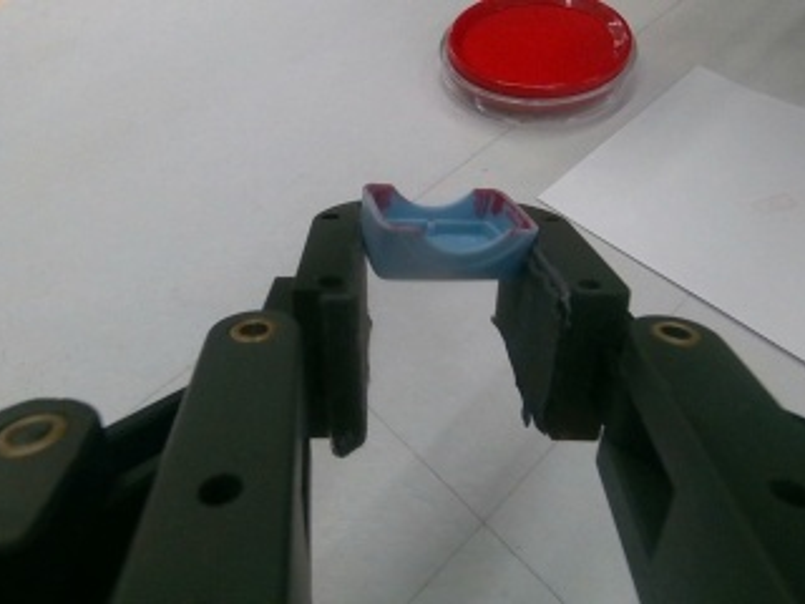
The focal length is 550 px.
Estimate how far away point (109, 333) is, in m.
0.17
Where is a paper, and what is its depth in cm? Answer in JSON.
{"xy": [758, 197], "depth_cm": 18.6}
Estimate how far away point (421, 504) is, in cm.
13.8
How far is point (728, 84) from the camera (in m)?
0.22
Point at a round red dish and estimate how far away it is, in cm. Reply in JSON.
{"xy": [532, 49], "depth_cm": 22.5}
